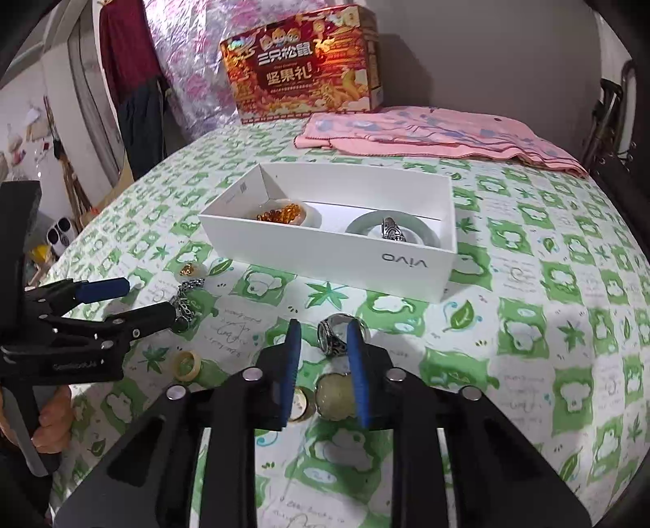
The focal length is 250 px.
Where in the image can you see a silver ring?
(334,337)

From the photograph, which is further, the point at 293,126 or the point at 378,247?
the point at 293,126

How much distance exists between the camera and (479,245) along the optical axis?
175mm

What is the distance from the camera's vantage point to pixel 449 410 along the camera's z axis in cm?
6.2

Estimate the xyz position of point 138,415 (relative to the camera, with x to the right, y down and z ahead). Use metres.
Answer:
(-0.123, 0.099, 0.109)

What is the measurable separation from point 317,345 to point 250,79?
26.85 inches

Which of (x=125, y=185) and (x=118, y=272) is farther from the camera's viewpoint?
(x=125, y=185)

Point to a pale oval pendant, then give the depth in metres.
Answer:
(334, 396), 0.117 metres

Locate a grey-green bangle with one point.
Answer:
[361, 227]

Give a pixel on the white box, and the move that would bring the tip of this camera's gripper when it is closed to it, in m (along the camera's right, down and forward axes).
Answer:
(325, 247), offset (0.000, -0.048, 0.021)

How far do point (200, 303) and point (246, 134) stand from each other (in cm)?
46.0

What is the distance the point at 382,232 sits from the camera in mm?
184

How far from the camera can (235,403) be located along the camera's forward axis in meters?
0.06

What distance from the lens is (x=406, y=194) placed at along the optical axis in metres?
0.20

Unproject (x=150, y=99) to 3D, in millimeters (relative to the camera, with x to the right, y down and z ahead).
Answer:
(-693, -668, 645)

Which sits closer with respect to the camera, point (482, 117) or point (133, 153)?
point (482, 117)

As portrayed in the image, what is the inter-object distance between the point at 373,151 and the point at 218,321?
0.28 metres

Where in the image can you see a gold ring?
[302,401]

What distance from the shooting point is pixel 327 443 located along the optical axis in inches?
3.96

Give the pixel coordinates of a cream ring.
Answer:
(187, 365)

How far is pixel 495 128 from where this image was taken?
15.43 inches

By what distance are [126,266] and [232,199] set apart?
0.15 m
